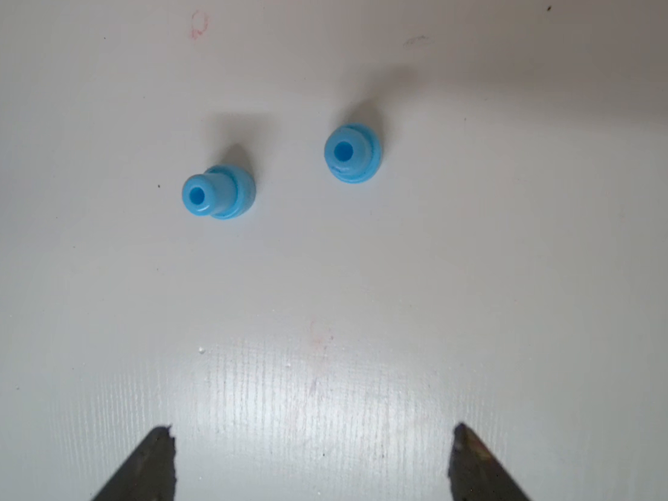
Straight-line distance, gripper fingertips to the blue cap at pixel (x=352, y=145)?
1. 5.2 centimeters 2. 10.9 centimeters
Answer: 2
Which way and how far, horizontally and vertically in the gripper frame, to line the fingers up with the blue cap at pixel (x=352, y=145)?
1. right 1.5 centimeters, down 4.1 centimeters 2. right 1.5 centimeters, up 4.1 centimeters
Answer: 2
